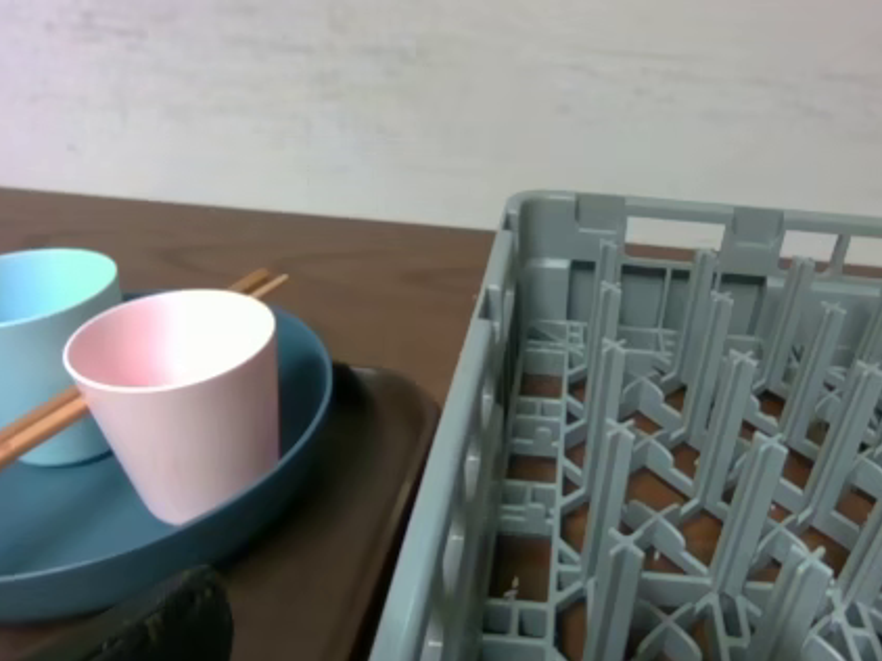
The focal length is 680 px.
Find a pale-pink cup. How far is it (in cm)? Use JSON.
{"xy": [170, 358], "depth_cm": 29.9}
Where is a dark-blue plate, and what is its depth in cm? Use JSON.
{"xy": [44, 544], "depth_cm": 28.2}
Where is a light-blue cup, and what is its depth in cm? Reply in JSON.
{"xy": [36, 291], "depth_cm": 31.9}
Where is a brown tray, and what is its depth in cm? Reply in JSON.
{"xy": [310, 574], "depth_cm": 28.1}
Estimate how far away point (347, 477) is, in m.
0.330
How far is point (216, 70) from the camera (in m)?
0.549
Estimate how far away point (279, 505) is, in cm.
28.2
